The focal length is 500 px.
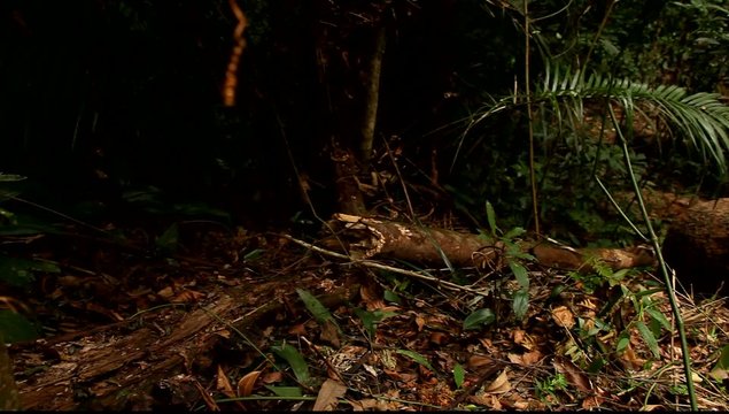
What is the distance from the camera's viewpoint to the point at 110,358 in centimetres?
150

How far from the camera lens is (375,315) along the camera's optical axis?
1.82 meters

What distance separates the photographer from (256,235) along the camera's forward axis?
244 centimetres

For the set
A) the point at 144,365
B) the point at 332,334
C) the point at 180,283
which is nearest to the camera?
the point at 144,365

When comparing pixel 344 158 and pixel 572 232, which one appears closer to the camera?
pixel 344 158

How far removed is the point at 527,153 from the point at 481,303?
164 centimetres

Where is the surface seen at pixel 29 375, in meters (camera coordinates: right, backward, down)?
(-0.95, -1.40, 0.47)

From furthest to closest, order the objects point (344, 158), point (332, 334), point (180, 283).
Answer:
1. point (344, 158)
2. point (180, 283)
3. point (332, 334)

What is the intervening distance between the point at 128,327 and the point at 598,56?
11.1ft

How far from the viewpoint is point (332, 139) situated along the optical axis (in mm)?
2525

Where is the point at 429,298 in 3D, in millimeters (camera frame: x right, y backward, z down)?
(280, -2125, 391)

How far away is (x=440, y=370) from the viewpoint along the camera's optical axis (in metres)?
1.67

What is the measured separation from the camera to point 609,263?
2.41 m

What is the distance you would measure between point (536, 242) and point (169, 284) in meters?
1.74

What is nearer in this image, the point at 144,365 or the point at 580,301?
the point at 144,365

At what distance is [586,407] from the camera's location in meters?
1.56

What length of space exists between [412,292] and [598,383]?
787 mm

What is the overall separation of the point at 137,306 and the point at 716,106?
2.51 meters

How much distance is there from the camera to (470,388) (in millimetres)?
1583

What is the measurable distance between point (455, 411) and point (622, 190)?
2762 millimetres

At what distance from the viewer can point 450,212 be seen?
9.58ft

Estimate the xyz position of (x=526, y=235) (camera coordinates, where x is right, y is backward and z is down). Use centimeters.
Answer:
(89, -273, 15)
